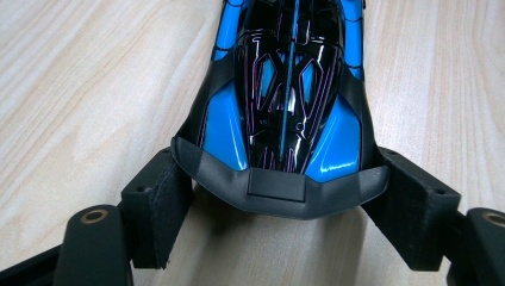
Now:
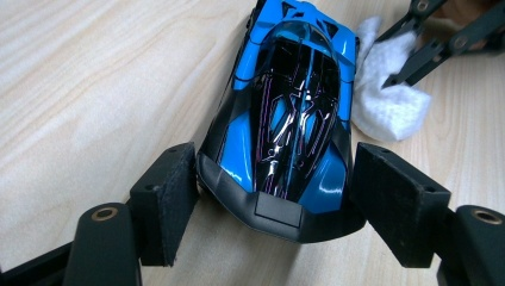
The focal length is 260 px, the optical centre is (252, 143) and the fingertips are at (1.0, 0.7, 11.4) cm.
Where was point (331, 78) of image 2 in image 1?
[327, 19]
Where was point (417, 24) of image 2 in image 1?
out of view
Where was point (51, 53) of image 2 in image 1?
[45, 69]
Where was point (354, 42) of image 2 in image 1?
out of view
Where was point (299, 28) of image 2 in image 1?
out of view
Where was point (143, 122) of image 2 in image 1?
[139, 120]
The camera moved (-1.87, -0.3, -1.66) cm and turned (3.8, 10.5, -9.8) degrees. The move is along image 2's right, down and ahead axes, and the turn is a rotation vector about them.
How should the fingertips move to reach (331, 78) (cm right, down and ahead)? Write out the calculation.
Match in image 1: (327, 19)
Lens distortion: small
Without the rotation = (327, 19) rotated by (-3.8, -10.5, 9.8) degrees = (293, 54)
Parallax in x = 293 - 331 = -38 px
Pixels from centre = 293 - 252 = 41 px
Depth = (focal length × move right - pixels from centre × move ahead) / parallax = (260 × (-1.87) - 41 × (-1.66)) / (-38) = (-486.2 - (-68.06)) / (-38) = -418.14 / (-38) = 11.0 cm
Right of the camera = (x - centre x) × depth / focal length = (331 - 252) × 11.0 / 260 = 3.3 cm
Down from the camera = (y - centre y) × depth / focal length = (78 - 143) × 11.0 / 260 = -2.8 cm
Offset = (right, down, depth) - fingertips = (3.3, -2.8, 11.0) - (1.0, 0.7, 11.4) = (2.3, -3.5, -0.4) cm
Would the fingertips close on that exact spot? no
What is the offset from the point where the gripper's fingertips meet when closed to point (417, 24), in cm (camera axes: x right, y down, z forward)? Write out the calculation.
Match in image 1: out of view, so can't triangulate
Estimated depth ≈ 14.4 cm
Right of the camera ≈ 9.3 cm
Down from the camera ≈ -6.7 cm
Offset = (right, down, depth) - fingertips = (9.3, -6.7, 14.4) - (1.0, 0.7, 11.4) = (8.3, -7.4, 3.0) cm
Would the fingertips close on that exact spot? no
